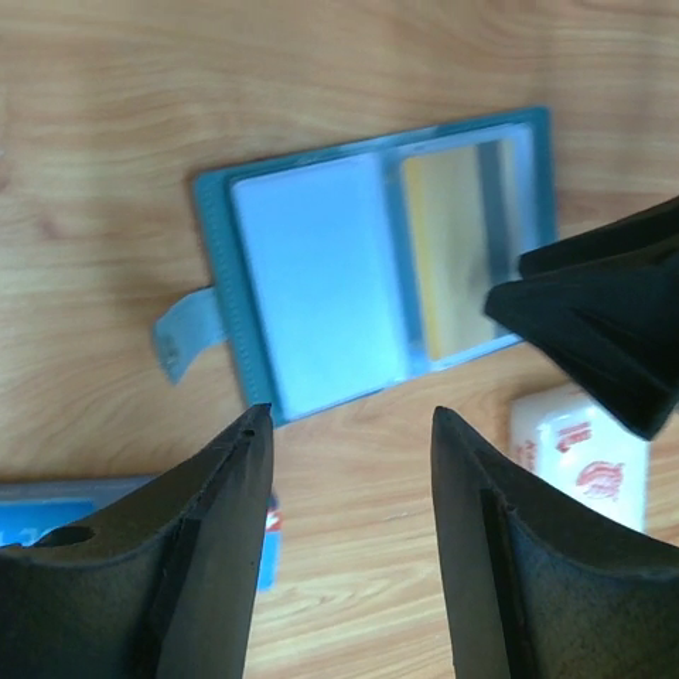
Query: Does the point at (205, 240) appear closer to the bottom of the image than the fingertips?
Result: no
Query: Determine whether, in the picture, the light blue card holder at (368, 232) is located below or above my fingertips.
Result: above
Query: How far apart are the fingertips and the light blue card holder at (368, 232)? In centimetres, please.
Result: 11.1 centimeters
